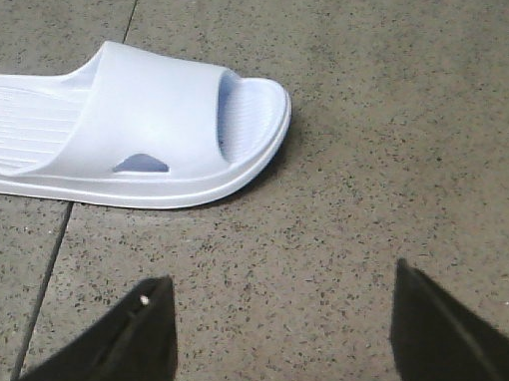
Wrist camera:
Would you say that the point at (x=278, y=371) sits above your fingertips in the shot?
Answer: No.
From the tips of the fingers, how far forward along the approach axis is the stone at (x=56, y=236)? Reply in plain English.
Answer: In the pointing direction, the distance still to close between the jaws and the stone at (x=56, y=236) is 6.3 inches.
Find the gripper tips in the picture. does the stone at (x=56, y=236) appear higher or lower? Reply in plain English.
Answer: In the picture, the stone at (x=56, y=236) appears higher than the gripper tips.
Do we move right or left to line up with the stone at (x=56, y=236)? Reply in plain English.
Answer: Compared with the jaws, the stone at (x=56, y=236) is off to the left.
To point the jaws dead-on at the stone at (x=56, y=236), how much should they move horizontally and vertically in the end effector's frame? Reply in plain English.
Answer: To center the stone at (x=56, y=236) on the tool axis, the gripper moves 5.2 inches left and 2.5 inches down.
